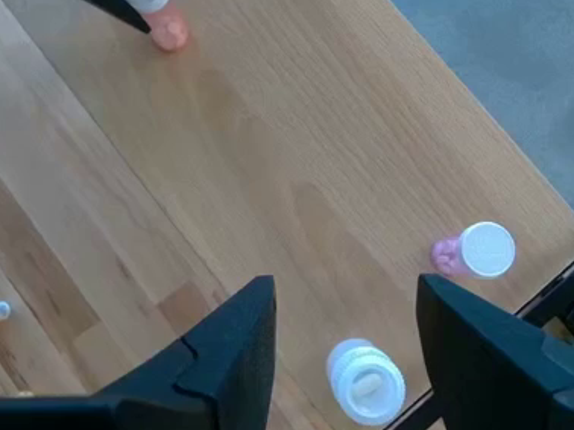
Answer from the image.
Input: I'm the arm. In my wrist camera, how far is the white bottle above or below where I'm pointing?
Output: down by 9.6cm
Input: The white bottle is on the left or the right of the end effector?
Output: right
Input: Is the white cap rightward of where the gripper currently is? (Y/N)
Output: Y
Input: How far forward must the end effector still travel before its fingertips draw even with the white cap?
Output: approx. 11.9cm
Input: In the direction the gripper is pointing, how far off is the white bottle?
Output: approx. 8.9cm
